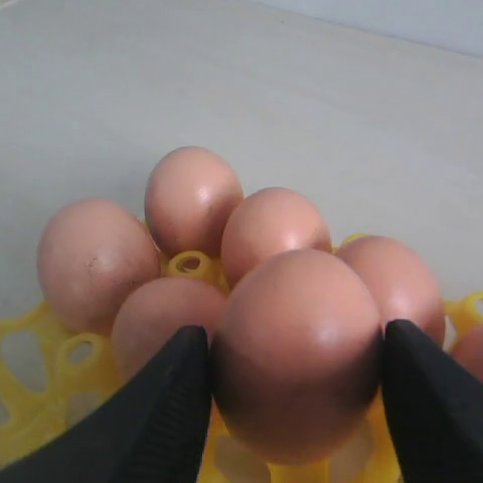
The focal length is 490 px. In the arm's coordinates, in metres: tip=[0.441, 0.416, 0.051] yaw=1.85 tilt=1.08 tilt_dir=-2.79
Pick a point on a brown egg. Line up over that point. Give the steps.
Brown egg: at (299, 292)
Where the gripper would land: (294, 361)
Offset right in the image ~ 0.004 m
Offset up in the image ~ 0.005 m
Image right, in the arm's axes = (cos(yaw), sin(yaw)) = (cos(1.85), sin(1.85)) = (-0.276, 0.961)
Image up, in the arm's axes = (-sin(yaw), cos(yaw)) = (-0.961, -0.276)
Move = offset right * image right + offset up * image up = 0.004 * (-0.276, 0.961) + 0.005 * (-0.961, -0.276) = (-0.006, 0.002) m
Target = tip + move = (0.441, 0.416) + (-0.006, 0.002) = (0.435, 0.418) m
Distance to move = sqrt((-0.006)**2 + 0.002**2) = 0.006 m
Lined up before moving (within 0.02 m)? 0.006 < 0.02, so yes
